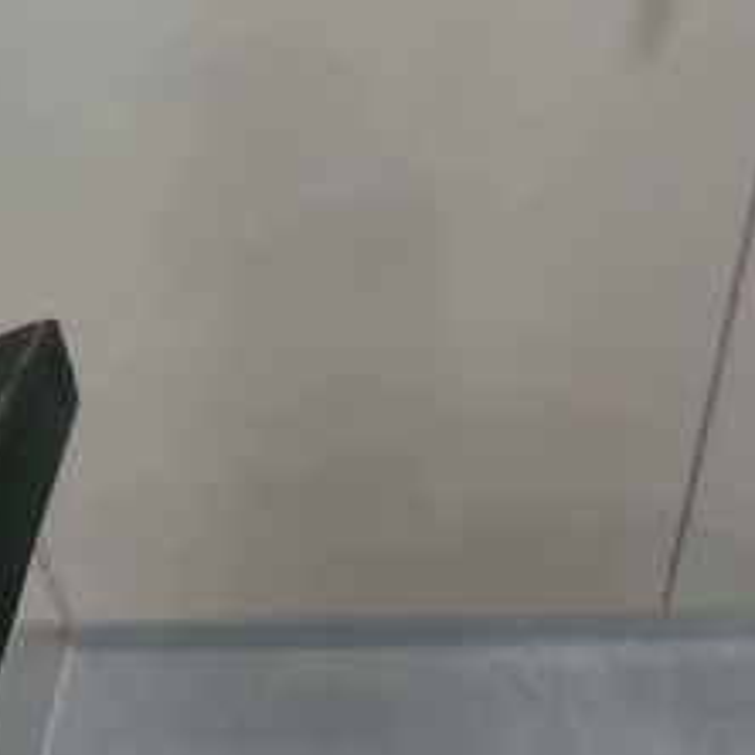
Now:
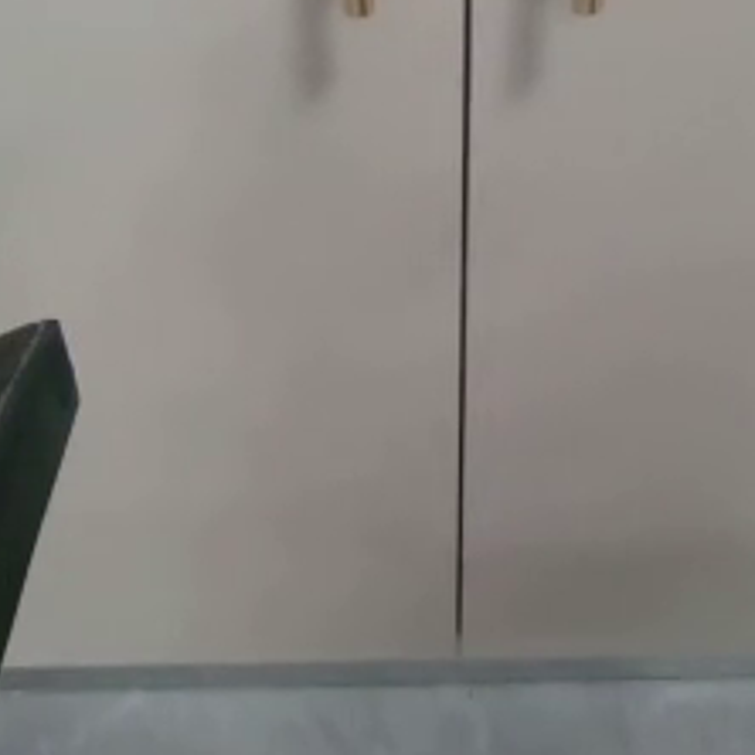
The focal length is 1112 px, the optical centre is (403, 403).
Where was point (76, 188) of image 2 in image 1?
[412, 138]
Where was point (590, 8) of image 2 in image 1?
out of view
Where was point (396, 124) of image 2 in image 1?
[728, 73]
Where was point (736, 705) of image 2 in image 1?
out of view
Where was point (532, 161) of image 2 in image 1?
out of view
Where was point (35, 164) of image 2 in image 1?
[378, 115]
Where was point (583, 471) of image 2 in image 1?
out of view
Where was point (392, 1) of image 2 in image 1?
out of view
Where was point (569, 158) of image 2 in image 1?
out of view
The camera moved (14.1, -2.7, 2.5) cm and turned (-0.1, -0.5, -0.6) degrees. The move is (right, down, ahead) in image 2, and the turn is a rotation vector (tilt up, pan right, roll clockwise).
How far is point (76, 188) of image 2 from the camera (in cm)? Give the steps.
Same point in image 1: (412, 138)
Lens distortion: small
Corrected for the turn = (412, 138) rotated by (0.1, 0.5, 0.6) degrees = (424, 136)
Shift in x = 424 − 76 = 348 px
Pixels from centre = 424 − 403 = 21 px
Depth = (focal length × move right − pixels from centre × move ahead) / shift = (1112 × 14.1 − 21 × 2.5) / 348 = (15679.2 − 52.5) / 348 = 15626.7 / 348 = 44.9 cm
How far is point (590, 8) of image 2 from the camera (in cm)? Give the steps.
Same point in image 1: out of view, so can't triangulate
Estimated depth ≈ 38.7 cm
